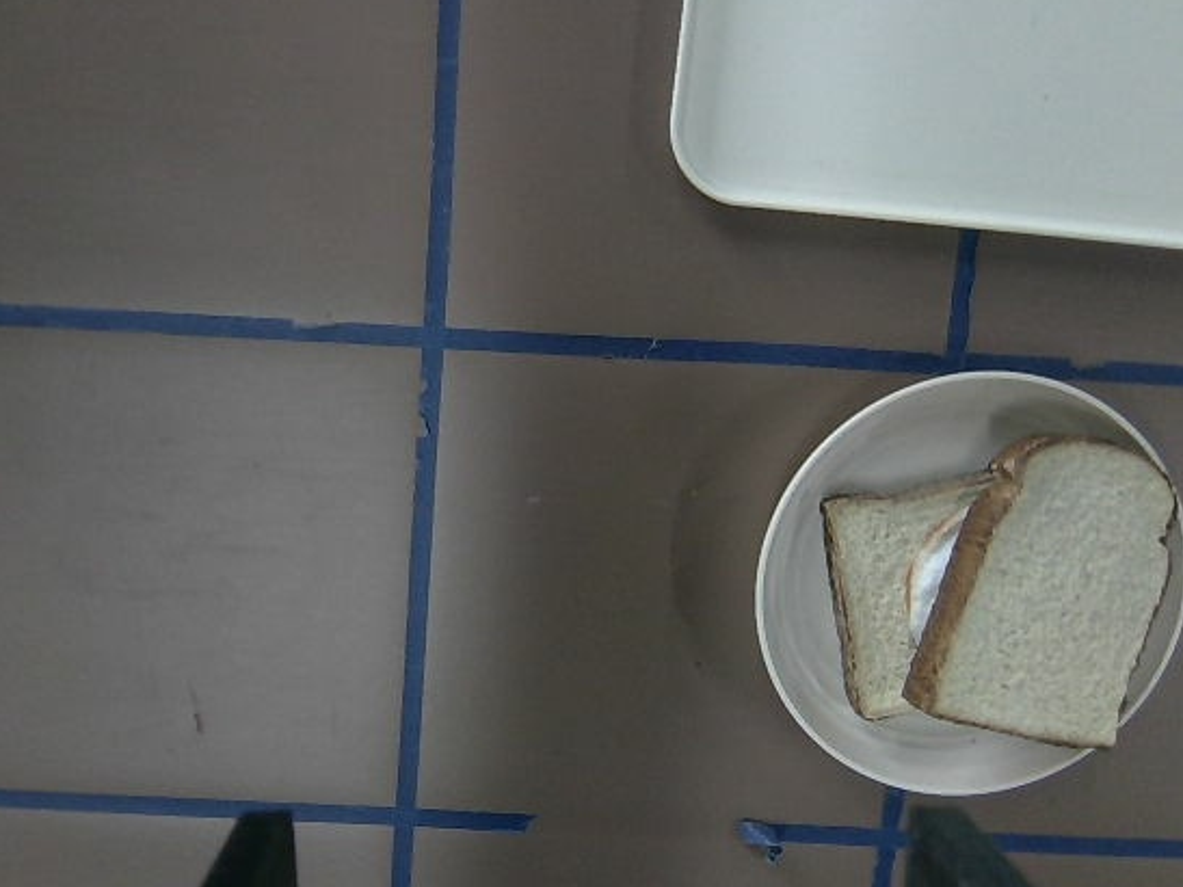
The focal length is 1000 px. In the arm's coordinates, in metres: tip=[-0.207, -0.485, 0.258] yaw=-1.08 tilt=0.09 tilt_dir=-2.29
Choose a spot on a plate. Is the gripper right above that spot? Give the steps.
Plate: pixel (801, 604)
Where the gripper would land: (523, 468)
Offset right in the image ≈ 0.129 m
Offset up in the image ≈ -0.068 m
Image right, in the arm's axes = (cos(yaw), sin(yaw)) = (cos(-1.08), sin(-1.08)) = (0.471, -0.882)
Image up, in the arm's axes = (-sin(yaw), cos(yaw)) = (0.882, 0.471)
Move = offset right × image right + offset up × image up = 0.129 × (0.471, -0.882) + (-0.068) × (0.882, 0.471) = (0.001, -0.146) m
Target = tip + move = (-0.207, -0.485) + (0.001, -0.146) = (-0.206, -0.631) m
Distance to move = √(0.001² + (-0.146)²) = 0.146 m
Lined up (within 0.02 m)? 0.146 ≥ 0.02, so no
